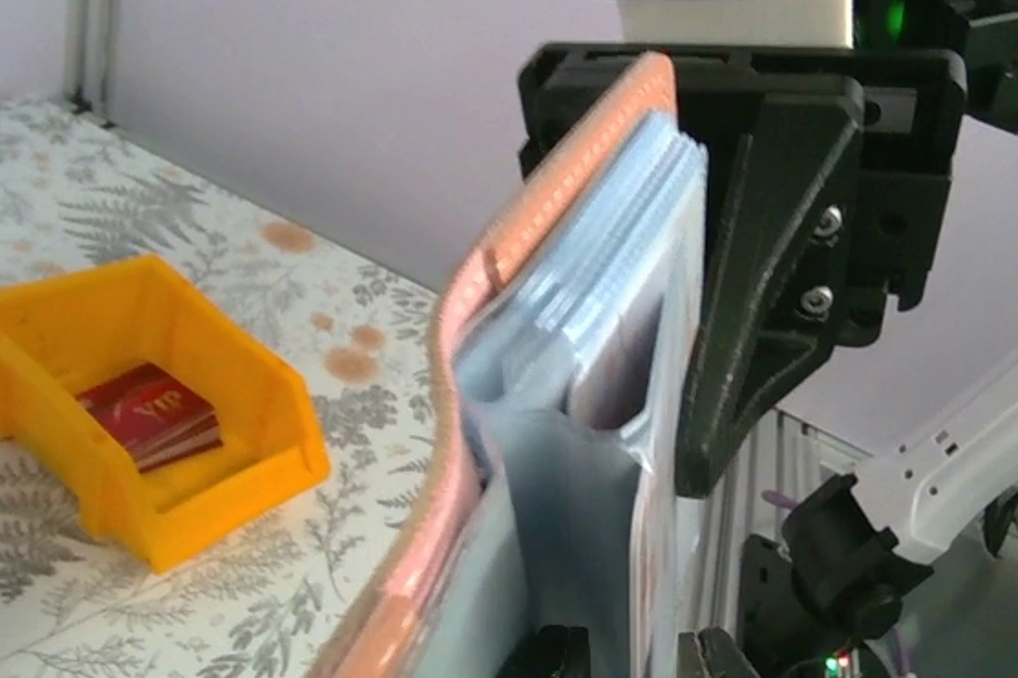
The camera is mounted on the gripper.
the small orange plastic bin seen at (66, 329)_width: 128 millimetres
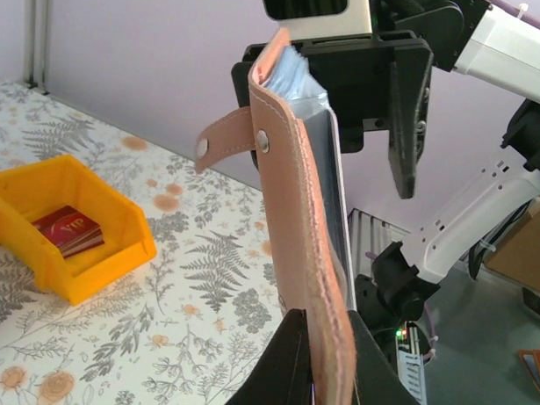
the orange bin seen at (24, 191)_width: 130 millimetres
